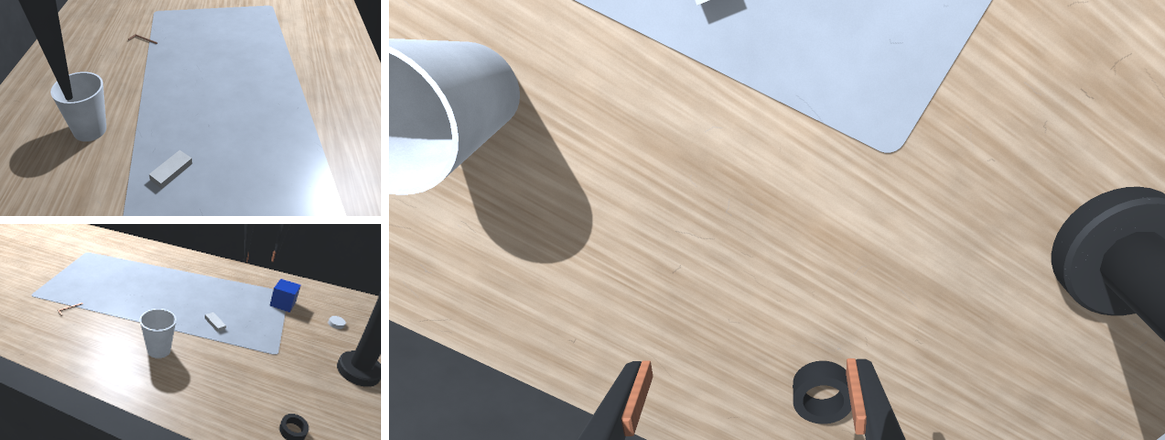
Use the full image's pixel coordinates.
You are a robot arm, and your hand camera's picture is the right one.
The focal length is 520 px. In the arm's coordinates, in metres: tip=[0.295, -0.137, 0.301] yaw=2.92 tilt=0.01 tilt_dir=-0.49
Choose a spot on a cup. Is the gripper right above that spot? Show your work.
Cup: pixel (423, 118)
Where the gripper would land: (775, 126)
Error right in the image ≈ -0.210 m
Error up in the image ≈ 0.014 m
Image right, in the arm's axes = (cos(yaw), sin(yaw)) = (cos(2.92), sin(2.92)) = (-0.976, 0.220)
Image up, in the arm's axes = (-sin(yaw), cos(yaw)) = (-0.220, -0.976)
Move = error right · image right + error up · image up = -0.210 · (-0.976, 0.220) + 0.014 · (-0.220, -0.976) = (0.202, -0.060) m
Target = tip + move = (0.295, -0.137) + (0.202, -0.060) = (0.497, -0.197) m
Distance to move = √(0.202² + (-0.060)²) = 0.211 m
Lined up (within 0.02 m)? 0.211 ≥ 0.02, so no
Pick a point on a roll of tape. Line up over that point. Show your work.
Roll of tape: pixel (820, 406)
Where the gripper would land: (775, 126)
Error right in the image ≈ 0.033 m
Error up in the image ≈ -0.228 m
Image right, in the arm's axes = (cos(yaw), sin(yaw)) = (cos(2.92), sin(2.92)) = (-0.976, 0.220)
Image up, in the arm's axes = (-sin(yaw), cos(yaw)) = (-0.220, -0.976)
Move = error right · image right + error up · image up = 0.033 · (-0.976, 0.220) + (-0.228) · (-0.220, -0.976) = (0.018, 0.230) m
Target = tip + move = (0.295, -0.137) + (0.018, 0.230) = (0.313, 0.093) m
Distance to move = √(0.018² + 0.230²) = 0.231 m
Already lined up (within 0.02 m)? 0.231 ≥ 0.02, so no
